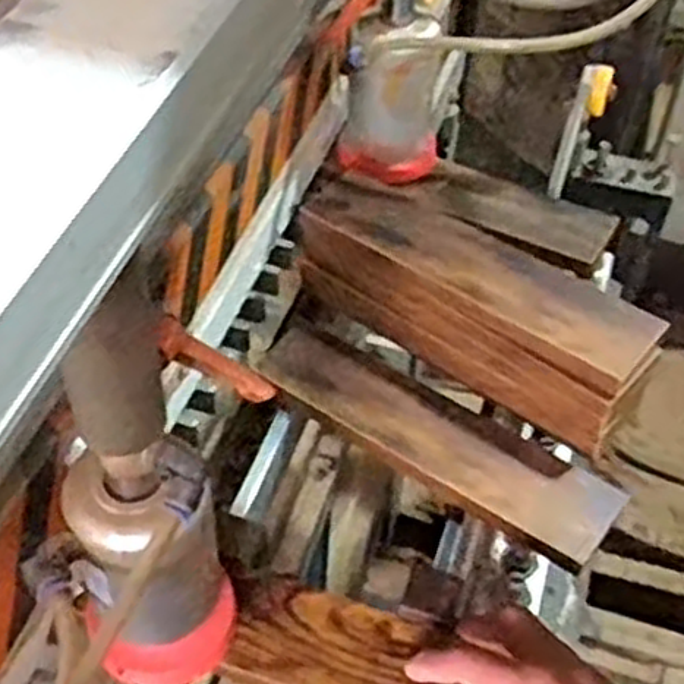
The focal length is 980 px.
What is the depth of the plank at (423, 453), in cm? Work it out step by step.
Endpoints: (267, 351), (607, 533)
Real size: about 25.0 cm
Size in pixels = sqrt((607 - 267)^2 + (533 - 351)^2) = 386 px
Depth = focal length * real size / size in pixels = 980 * 25.0 / 386 = 63.5 cm
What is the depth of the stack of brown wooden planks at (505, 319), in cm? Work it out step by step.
Endpoints: (302, 207), (632, 389)
Real size: about 26.0 cm
Size in pixels = sqrt((632 - 302)^2 + (389 - 207)^2) = 377 px
Depth = focal length * real size / size in pixels = 980 * 26.0 / 377 = 67.6 cm
